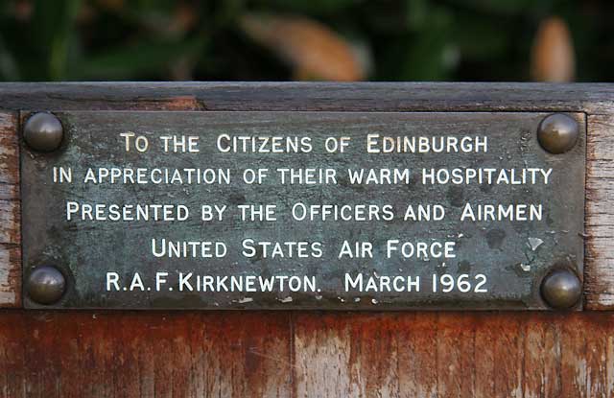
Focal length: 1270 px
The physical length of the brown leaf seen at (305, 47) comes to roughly 7.0 centimeters.
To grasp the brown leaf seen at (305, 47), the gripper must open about 3.0 centimeters.
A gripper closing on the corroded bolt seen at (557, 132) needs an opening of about 1.4 centimeters.
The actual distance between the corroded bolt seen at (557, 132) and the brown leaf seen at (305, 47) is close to 23.0 centimeters.
